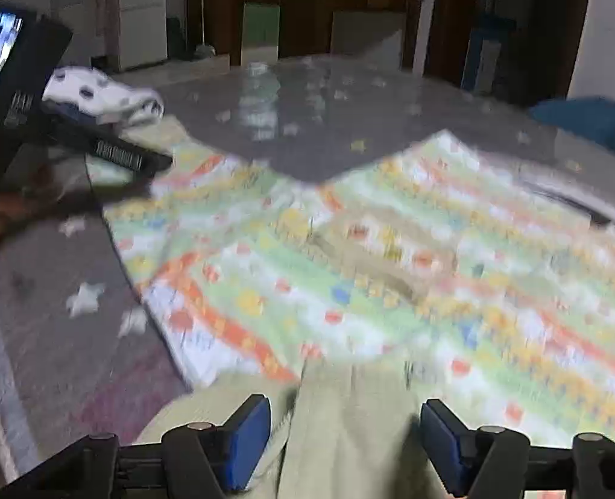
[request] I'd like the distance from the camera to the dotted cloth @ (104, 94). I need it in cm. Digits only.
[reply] 47.3
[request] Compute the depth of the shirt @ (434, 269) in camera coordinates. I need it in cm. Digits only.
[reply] 25.9
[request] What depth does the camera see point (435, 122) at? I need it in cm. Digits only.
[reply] 49.2
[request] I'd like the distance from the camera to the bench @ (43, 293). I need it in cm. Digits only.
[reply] 22.6
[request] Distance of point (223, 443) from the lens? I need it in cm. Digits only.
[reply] 9.5
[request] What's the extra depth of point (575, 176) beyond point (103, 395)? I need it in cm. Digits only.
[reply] 23.2
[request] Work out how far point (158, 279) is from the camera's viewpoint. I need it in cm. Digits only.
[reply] 23.4
